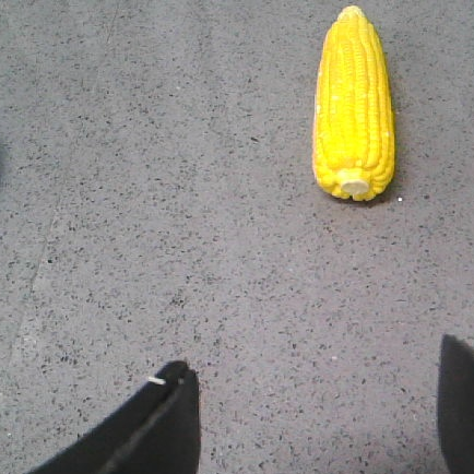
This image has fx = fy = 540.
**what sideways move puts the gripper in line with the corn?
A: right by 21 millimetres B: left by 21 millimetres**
A

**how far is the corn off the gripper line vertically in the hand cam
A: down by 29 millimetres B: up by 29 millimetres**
B

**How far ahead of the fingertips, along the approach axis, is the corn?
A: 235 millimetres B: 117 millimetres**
A

